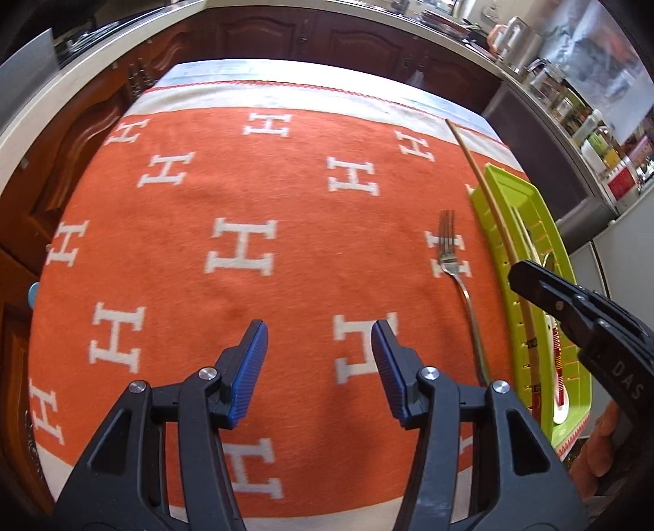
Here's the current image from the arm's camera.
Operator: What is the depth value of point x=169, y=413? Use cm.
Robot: 6.2
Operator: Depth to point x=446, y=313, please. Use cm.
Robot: 17.9
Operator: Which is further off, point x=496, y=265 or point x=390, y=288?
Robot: point x=496, y=265
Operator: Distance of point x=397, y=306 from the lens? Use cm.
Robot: 17.5
